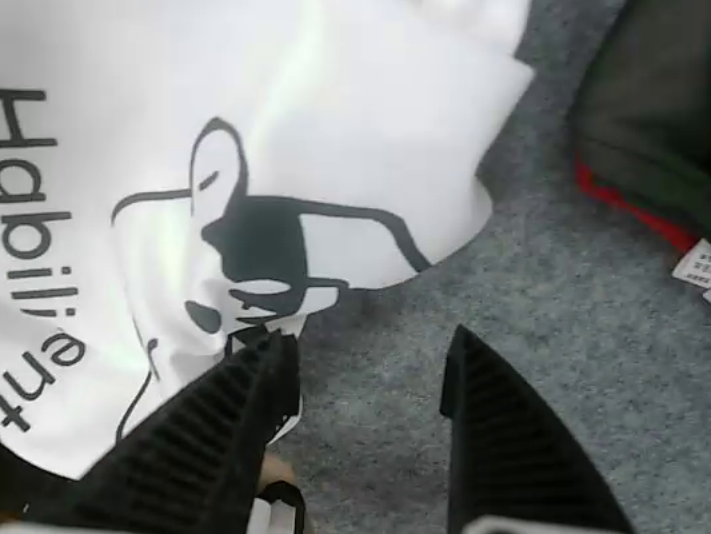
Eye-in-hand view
Operator: Compute the depth of the point at 30,183 in camera coordinates. I need it in mm. A rough figure will do. Number only.
Robot: 199
Operator: Compute the depth of the point at 630,56 in camera coordinates. I need it in mm. A rough figure will do. Number only.
Robot: 150
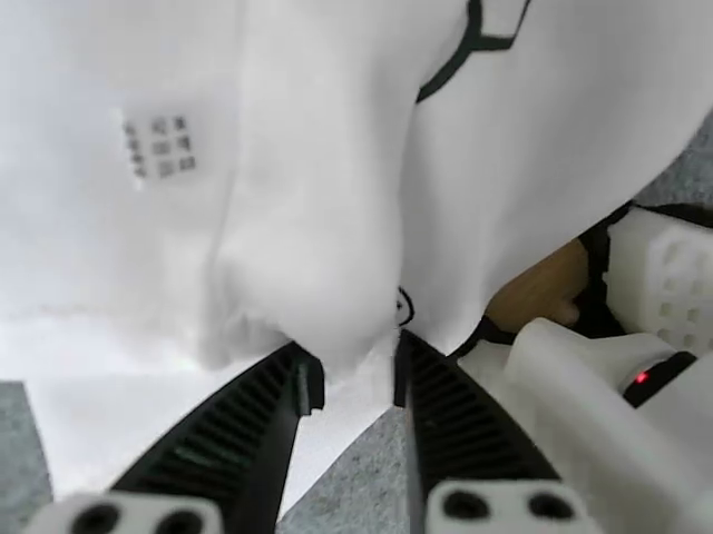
Operator: Compute the depth of the point at 77,189 in camera coordinates. I need it in mm. A rough figure will do. Number only.
Robot: 109
Operator: Compute the depth of the point at 58,224 in camera coordinates. I need it in mm. A rough figure will do. Number only.
Robot: 111
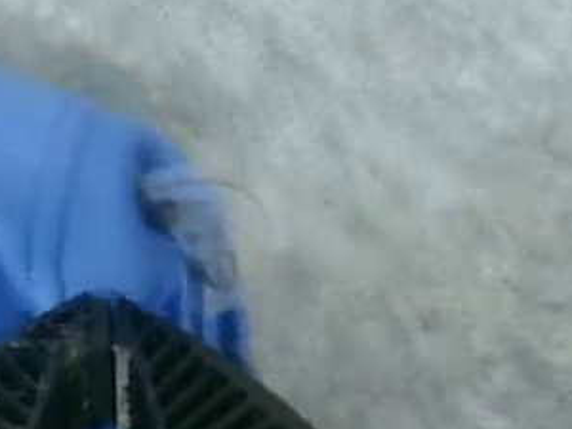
Operator: Compute the depth of the point at 56,361 in camera coordinates. I need it in mm. A rough figure will do. Number only.
Robot: 111
Operator: Compute the depth of the point at 163,302 in camera coordinates. I need it in mm. A rough figure will do. Number only.
Robot: 128
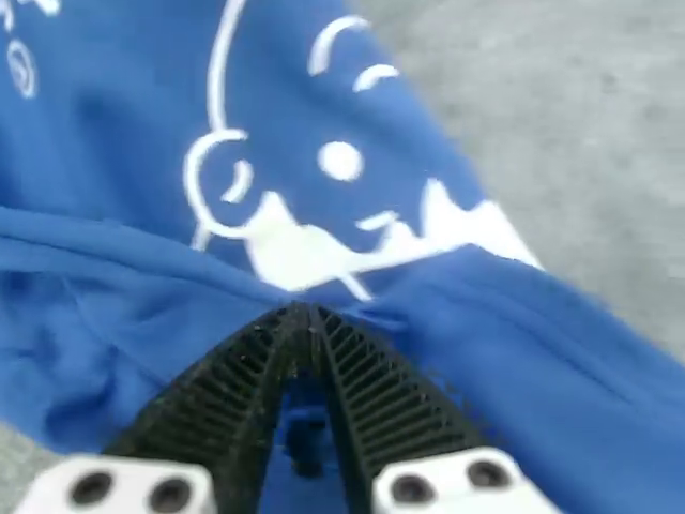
Operator: Compute the depth of the point at 564,105 in camera coordinates. I need it in mm. A rough figure will do. Number only.
Robot: 134
Operator: Compute the depth of the point at 23,448 in camera coordinates. I need it in mm. A rough figure will do. Number only.
Robot: 135
